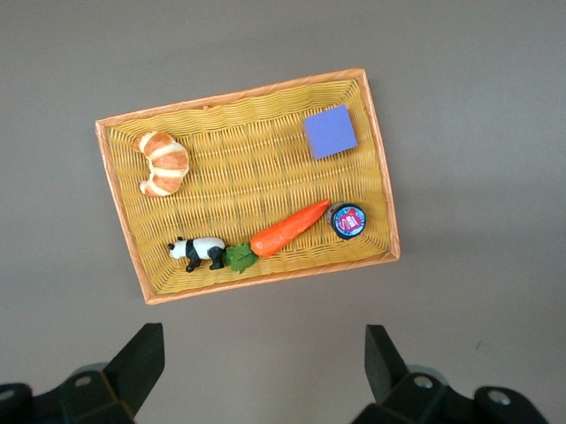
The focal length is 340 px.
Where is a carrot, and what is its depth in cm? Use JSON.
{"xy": [270, 240], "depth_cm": 53.1}
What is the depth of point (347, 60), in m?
0.535
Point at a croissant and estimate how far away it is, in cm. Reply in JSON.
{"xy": [168, 156], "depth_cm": 50.4}
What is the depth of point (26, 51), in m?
0.538
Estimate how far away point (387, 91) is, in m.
0.539
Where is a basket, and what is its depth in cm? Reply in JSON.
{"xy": [254, 174], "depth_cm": 55.4}
